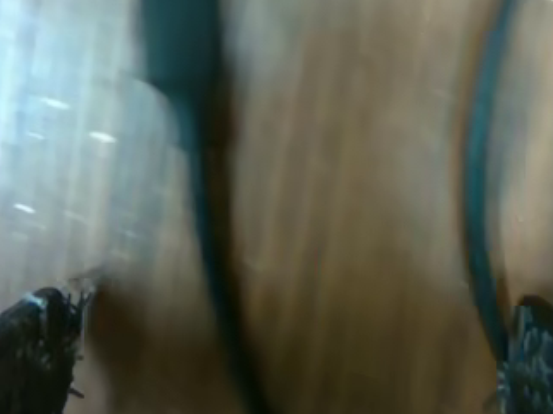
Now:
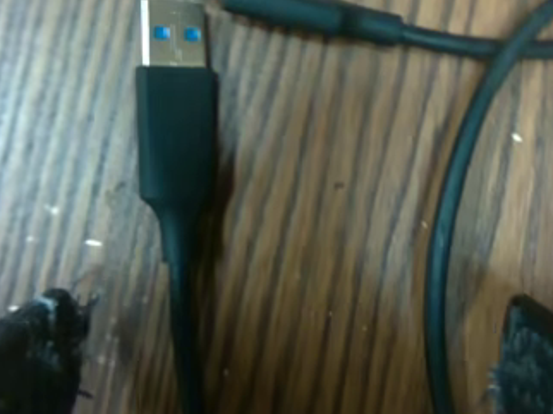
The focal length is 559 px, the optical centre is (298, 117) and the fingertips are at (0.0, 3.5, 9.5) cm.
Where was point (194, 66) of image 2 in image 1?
out of view
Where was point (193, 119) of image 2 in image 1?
out of view
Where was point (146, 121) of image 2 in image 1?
out of view
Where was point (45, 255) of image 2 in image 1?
[51, 150]
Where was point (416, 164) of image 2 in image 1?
[449, 35]
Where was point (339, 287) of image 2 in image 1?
[370, 174]
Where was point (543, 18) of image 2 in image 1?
out of view
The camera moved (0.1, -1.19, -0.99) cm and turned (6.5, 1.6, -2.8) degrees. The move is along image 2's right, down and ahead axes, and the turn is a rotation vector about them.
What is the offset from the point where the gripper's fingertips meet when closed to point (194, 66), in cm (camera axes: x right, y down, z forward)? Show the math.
Same point in image 1: out of view, so can't triangulate
Depth by eye: about 10.9 cm
Right of the camera = (x - centre x) * depth / focal length = (194 - 298) * 10.9 / 559 = -2.0 cm
Down from the camera = (y - centre y) * depth / focal length = (66 - 117) * 10.9 / 559 = -1.0 cm
From the fingertips = (right, down, depth) - fingertips = (-2.0, -1.0, 10.9) - (0.0, 3.5, 9.5) = (-2.0, -4.5, 1.4) cm
Would the fingertips close on that exact spot? no
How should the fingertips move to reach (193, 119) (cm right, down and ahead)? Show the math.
Same point in image 1: out of view, so can't triangulate
Depth by eye: about 10.6 cm
Right of the camera = (x - centre x) * depth / focal length = (193 - 298) * 10.6 / 559 = -2.0 cm
Down from the camera = (y - centre y) * depth / focal length = (119 - 117) * 10.6 / 559 = 0.0 cm
From the fingertips = (right, down, depth) - fingertips = (-2.0, 0.0, 10.6) - (0.0, 3.5, 9.5) = (-2.0, -3.5, 1.1) cm
Would the fingertips close on that exact spot? no
